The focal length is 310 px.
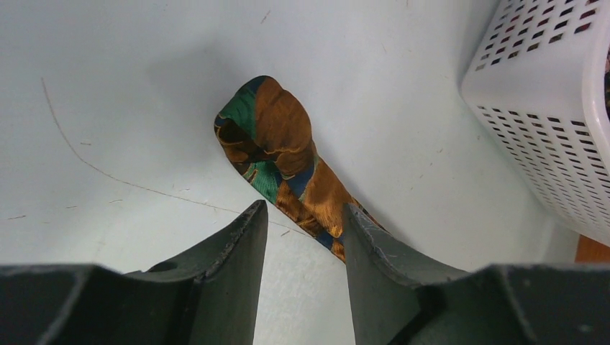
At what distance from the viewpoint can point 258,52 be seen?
0.172 metres

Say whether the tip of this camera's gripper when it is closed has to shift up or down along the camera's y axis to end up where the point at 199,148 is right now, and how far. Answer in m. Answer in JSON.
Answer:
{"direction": "up", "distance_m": 0.031}

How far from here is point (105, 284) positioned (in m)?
0.034

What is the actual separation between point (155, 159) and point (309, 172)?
0.078m

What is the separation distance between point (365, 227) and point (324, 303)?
13.4cm

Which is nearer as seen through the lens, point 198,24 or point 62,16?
point 62,16

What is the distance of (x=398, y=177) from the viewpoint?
0.795 feet

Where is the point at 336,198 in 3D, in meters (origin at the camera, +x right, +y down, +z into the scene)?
(0.018, 0.016, 0.189)

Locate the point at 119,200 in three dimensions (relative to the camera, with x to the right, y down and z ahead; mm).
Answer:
(-89, 13, 145)

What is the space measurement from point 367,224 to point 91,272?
0.296 ft

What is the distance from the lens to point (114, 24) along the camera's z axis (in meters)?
0.136

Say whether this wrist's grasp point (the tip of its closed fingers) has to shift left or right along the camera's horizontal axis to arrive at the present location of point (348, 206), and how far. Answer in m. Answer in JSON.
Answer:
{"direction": "right", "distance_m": 0.021}

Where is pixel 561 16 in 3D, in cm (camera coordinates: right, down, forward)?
(16.3, -10.0, 19.6)

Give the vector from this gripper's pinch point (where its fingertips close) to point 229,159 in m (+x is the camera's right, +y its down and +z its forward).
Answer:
(-0.038, -0.025, 0.012)

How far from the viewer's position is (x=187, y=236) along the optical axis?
164 mm

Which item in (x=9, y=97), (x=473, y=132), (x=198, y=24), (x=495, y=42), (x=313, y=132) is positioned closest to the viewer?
(x=9, y=97)

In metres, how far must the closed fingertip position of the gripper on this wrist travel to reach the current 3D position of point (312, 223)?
0.048

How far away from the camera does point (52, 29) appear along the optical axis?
126 millimetres

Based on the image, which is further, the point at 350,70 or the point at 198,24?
the point at 350,70

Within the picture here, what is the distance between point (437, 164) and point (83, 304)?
0.891 ft

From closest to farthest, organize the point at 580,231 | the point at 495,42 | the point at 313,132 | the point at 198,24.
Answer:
the point at 198,24 → the point at 313,132 → the point at 495,42 → the point at 580,231

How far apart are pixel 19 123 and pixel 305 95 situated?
13.6cm

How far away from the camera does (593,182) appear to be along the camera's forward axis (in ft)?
0.781

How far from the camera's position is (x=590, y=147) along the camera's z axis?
0.659 feet

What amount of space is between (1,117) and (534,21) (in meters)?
0.309

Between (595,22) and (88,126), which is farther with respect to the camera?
(595,22)

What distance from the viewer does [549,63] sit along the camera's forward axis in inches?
7.40
